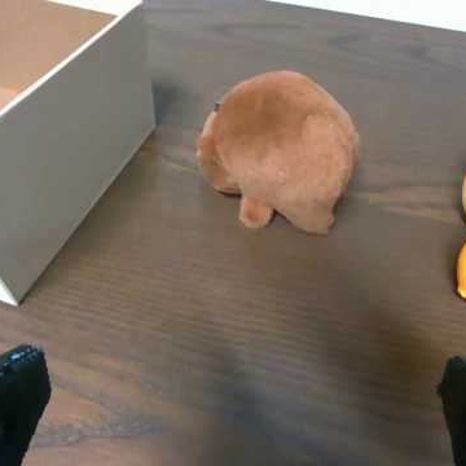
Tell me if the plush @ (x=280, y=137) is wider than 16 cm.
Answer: no
